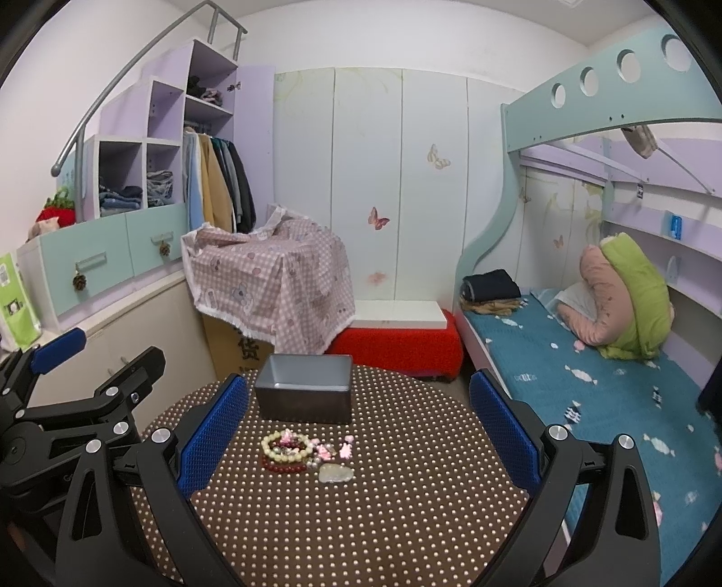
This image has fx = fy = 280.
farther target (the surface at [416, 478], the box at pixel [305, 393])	box at pixel [305, 393]
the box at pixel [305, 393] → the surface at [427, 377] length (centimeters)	134.6
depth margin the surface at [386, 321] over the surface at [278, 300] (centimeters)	49.8
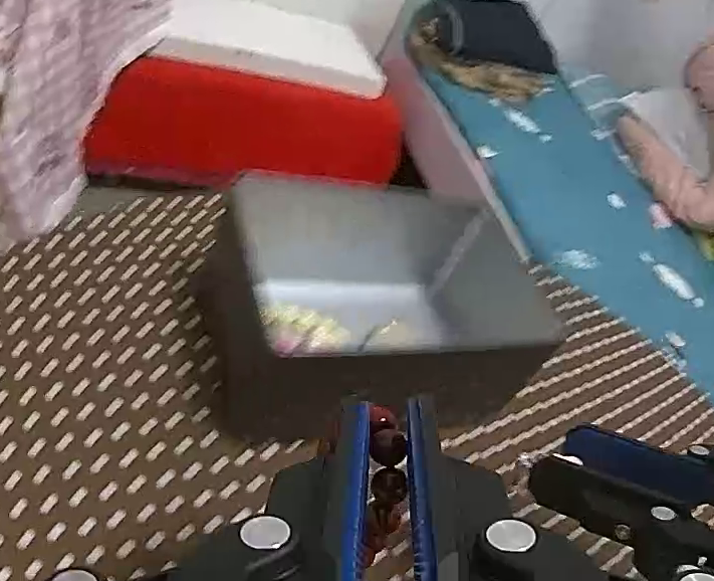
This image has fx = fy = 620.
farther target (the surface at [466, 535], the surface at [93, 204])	surface at [93, 204]
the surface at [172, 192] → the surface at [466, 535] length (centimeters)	139.4
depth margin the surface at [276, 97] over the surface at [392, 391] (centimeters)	100.0
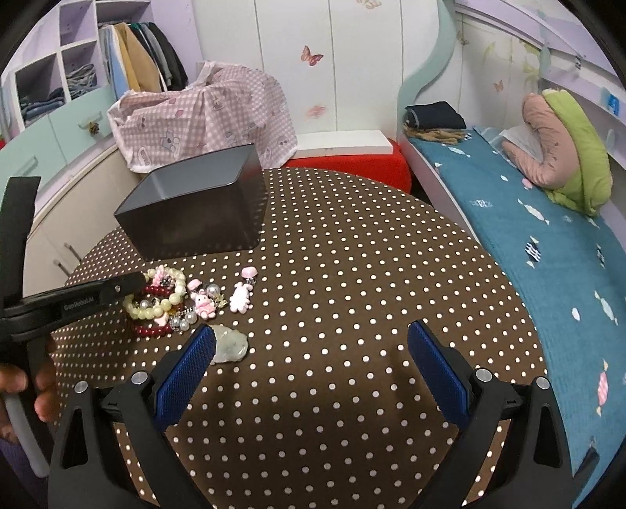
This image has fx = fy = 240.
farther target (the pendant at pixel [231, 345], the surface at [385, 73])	surface at [385, 73]
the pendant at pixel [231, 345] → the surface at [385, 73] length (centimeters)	152.8
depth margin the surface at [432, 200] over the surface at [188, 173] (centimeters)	68.5
